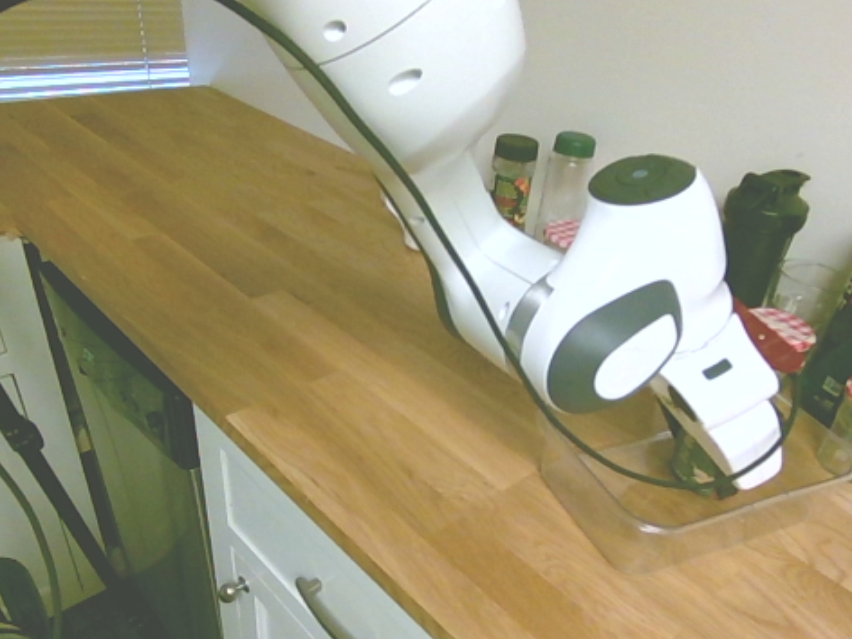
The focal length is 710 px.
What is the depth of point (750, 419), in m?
0.520
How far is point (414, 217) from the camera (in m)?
0.475
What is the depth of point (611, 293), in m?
0.450
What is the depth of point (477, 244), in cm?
51.5
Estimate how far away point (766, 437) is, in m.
0.523
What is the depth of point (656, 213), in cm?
43.6
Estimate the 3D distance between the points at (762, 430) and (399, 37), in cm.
38.4
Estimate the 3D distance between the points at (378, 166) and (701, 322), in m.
0.268
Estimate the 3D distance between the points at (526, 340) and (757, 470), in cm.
21.9
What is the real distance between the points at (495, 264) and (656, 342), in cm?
12.7
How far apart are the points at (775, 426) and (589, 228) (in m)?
0.209
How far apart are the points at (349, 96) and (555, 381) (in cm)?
22.4
